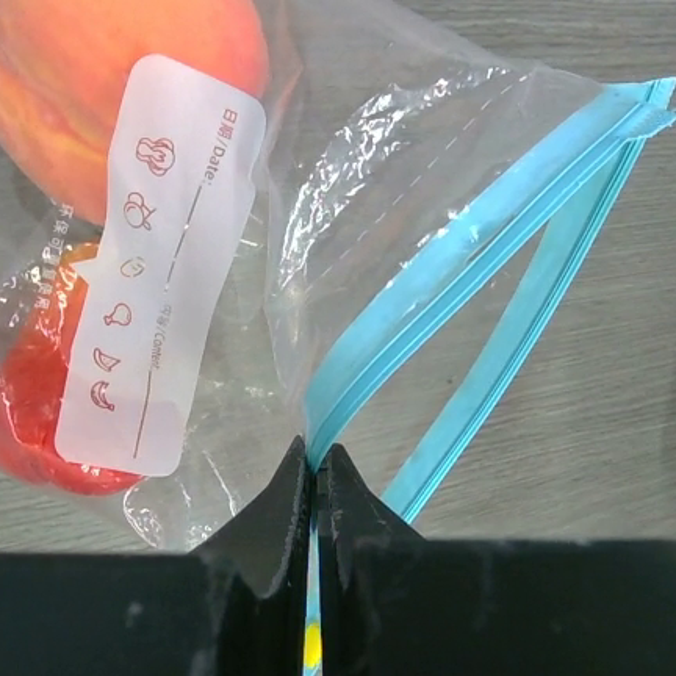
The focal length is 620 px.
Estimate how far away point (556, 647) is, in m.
0.031
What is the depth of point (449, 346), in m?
0.283
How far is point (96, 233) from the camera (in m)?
0.199
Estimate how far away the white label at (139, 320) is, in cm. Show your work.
Actual size ~ 12.7 cm
Edges: (98, 465), (209, 77)
Size in pixels = sqrt((209 - 98)**2 + (465 - 77)**2) = 404 px
Depth = focal length * actual size / size in pixels = 620 * 12.7 / 404 = 19.5 cm
